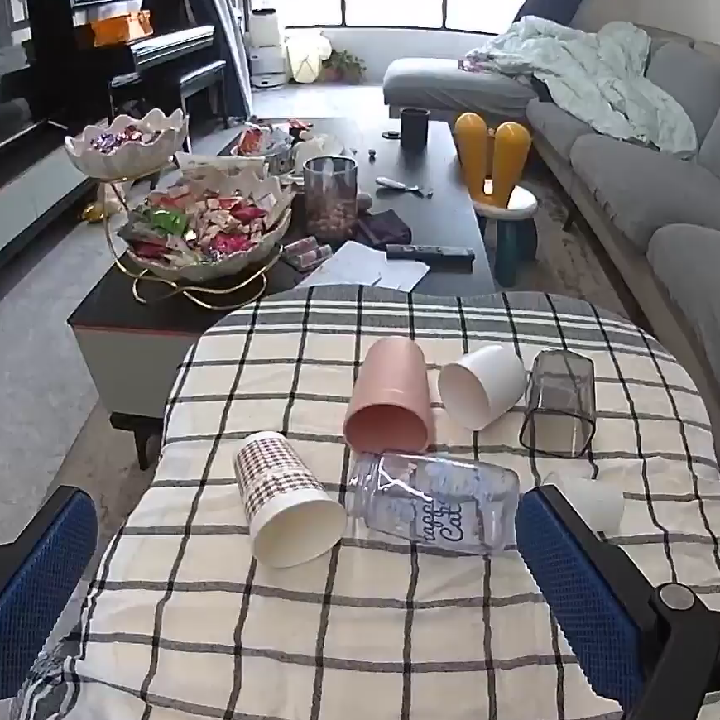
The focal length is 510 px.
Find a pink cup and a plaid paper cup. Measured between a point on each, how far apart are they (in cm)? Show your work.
Pink cup: pixel (389, 397), depth ≈ 40.1 cm
Plaid paper cup: pixel (284, 496), depth ≈ 33.8 cm
Gap across the image ≈ 10.2 cm
Depth gap = 40.1 - 33.8 = 6.3 cm
Distance = √(gap across the image² + depth gap²) = √(10.2² + 6.3²) = 12.0 cm
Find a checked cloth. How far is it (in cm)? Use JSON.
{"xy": [396, 679], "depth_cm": 28.9}
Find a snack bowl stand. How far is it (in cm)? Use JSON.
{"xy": [205, 236], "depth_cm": 77.7}
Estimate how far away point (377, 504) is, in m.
0.35
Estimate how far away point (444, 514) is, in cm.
33.1
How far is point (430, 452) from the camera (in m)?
0.45
